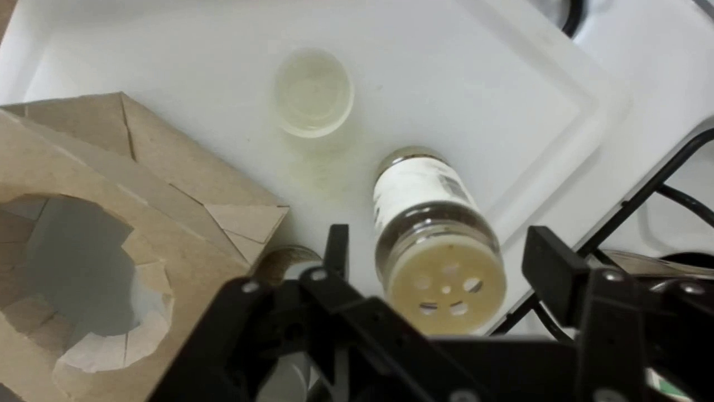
Query: Give the 3D distance separating pixel [274, 47] and pixel [435, 119].
Result: 3.6 inches
Query: Can you tell how far the white board at [423, 72] is from the camera?
Result: 8.3 inches
Query: Camera distance of pixel [571, 119]?
Result: 8.5 inches
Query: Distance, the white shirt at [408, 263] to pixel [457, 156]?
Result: Can't see any white shirt
